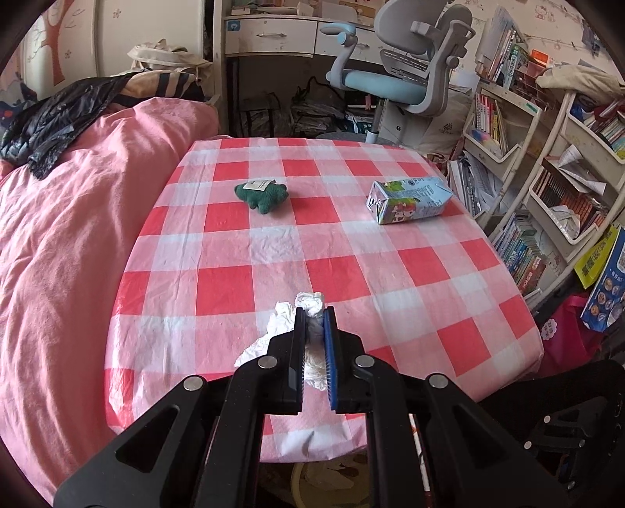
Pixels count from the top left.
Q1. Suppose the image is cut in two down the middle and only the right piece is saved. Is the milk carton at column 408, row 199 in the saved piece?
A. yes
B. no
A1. A

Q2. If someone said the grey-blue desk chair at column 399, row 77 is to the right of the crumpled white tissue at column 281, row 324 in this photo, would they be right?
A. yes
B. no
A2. A

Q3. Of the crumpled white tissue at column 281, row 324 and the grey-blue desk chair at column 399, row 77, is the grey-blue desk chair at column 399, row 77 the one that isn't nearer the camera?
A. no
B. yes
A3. B

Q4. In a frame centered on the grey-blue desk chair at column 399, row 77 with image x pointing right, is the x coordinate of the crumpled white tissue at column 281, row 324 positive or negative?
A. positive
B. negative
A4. B

